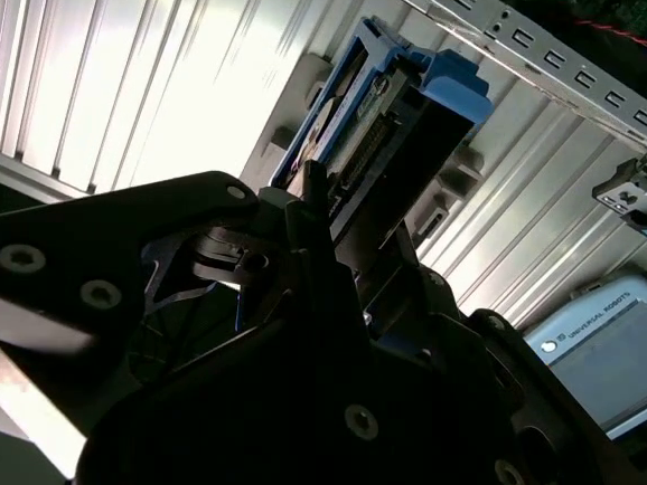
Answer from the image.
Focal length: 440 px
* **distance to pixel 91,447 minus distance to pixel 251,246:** -5.2 centimeters.
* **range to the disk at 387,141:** 12.1 centimeters.
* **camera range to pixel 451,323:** 10.2 centimeters.
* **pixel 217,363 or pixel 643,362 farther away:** Pixel 643,362.
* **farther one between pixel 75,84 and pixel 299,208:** Pixel 75,84.
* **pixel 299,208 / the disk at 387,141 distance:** 3.1 centimeters.
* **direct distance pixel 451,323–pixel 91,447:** 7.6 centimeters.
